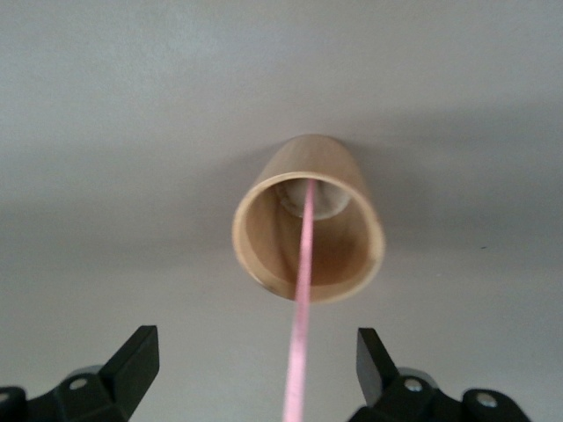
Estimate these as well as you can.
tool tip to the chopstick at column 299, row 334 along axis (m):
0.013
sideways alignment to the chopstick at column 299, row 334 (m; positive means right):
0.019
